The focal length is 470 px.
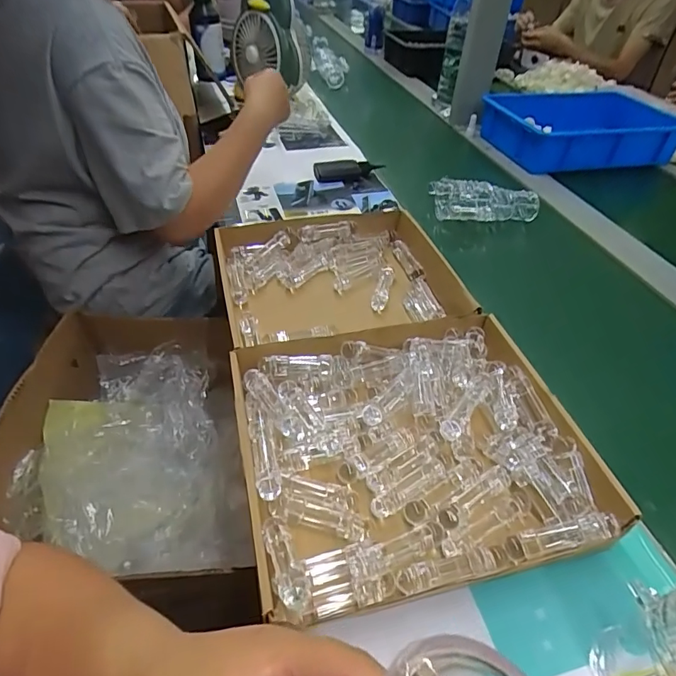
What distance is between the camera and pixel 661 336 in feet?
2.60

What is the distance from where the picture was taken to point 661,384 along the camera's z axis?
80.6cm

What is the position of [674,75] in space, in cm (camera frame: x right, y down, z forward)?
(99.7, -77.9, 140.6)

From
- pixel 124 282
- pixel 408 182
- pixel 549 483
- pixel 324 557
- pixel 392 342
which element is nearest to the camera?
pixel 324 557

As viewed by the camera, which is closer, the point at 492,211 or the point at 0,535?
the point at 0,535

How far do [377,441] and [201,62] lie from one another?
1.22 m

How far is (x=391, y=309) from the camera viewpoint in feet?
2.15

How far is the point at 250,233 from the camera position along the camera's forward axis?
70.5 centimetres

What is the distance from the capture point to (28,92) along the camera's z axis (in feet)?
2.04

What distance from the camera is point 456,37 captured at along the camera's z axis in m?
1.22

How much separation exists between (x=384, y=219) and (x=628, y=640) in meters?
0.59

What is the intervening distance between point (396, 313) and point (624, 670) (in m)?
0.43

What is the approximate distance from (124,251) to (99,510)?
431 mm

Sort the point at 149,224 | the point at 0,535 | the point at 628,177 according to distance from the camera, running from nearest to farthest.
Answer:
the point at 0,535, the point at 149,224, the point at 628,177

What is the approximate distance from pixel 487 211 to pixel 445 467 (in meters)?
0.54

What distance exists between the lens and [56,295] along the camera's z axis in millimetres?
812

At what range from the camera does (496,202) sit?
84.7 centimetres

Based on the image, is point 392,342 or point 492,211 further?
point 492,211

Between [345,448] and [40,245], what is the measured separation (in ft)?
2.04

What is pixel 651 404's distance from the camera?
819 mm

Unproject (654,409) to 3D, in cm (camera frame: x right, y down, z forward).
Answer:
(54.5, 12.3, 81.7)

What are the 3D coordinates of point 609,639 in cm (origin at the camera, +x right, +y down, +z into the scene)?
(21.5, 23.9, 37.6)
